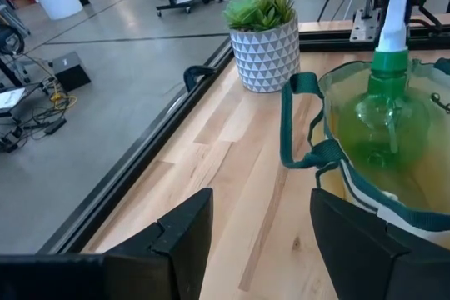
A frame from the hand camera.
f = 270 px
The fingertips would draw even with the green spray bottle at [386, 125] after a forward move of 164 millimeters.
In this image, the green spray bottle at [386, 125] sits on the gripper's right.
